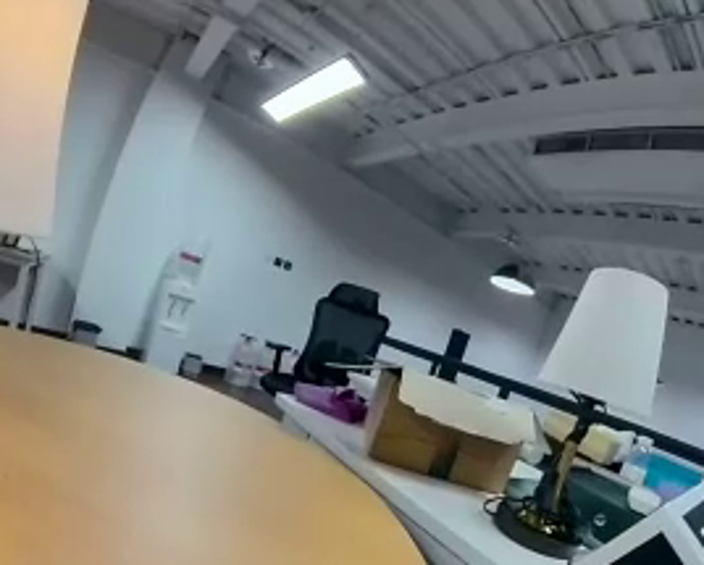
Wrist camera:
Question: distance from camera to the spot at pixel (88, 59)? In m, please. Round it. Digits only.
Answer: 3.12

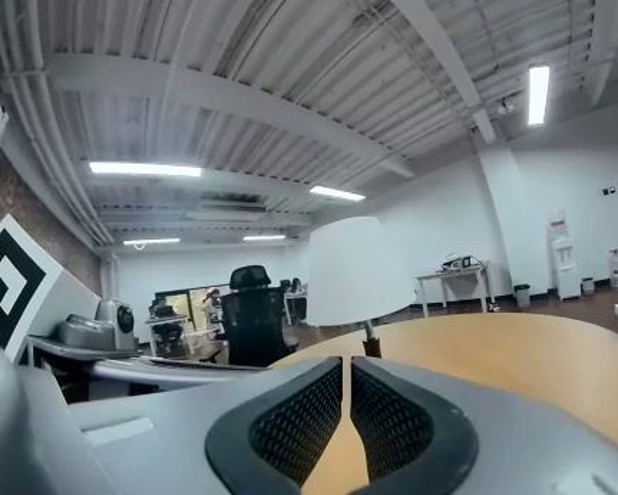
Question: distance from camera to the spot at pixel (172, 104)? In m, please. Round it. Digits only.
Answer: 1.89

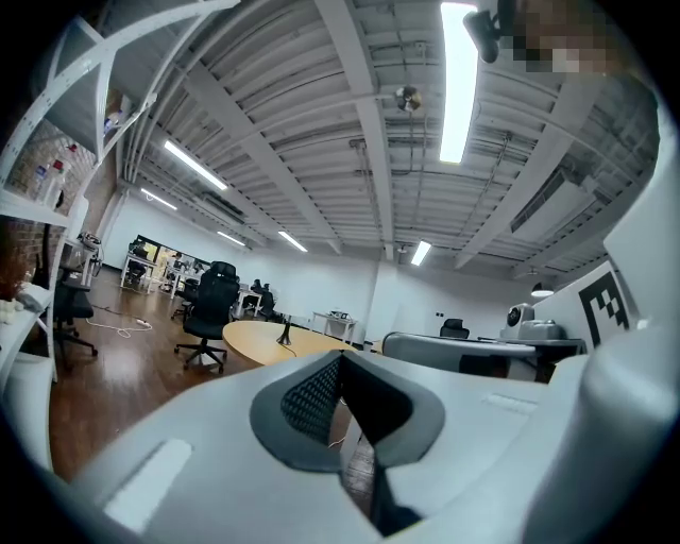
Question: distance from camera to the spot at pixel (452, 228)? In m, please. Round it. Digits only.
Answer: 2.85

